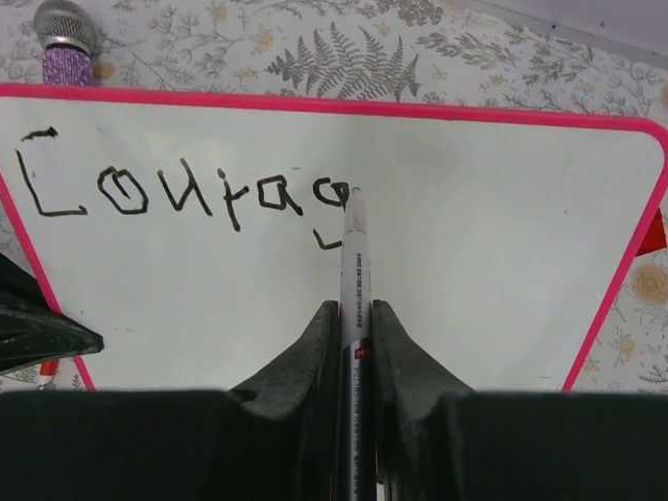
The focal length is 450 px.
| real distance the spot at pixel (454, 354) to the spot at pixel (372, 314) | 0.19 m |
| nearest pick (the spot at pixel (372, 314), the spot at pixel (302, 317)) | The spot at pixel (372, 314) |
| the spot at pixel (185, 313) distance from lens | 0.29 m |
| camera-to-spot at pixel (454, 354) distance | 0.30 m |
| distance from the spot at pixel (185, 313) to the spot at pixel (563, 363) | 0.25 m |
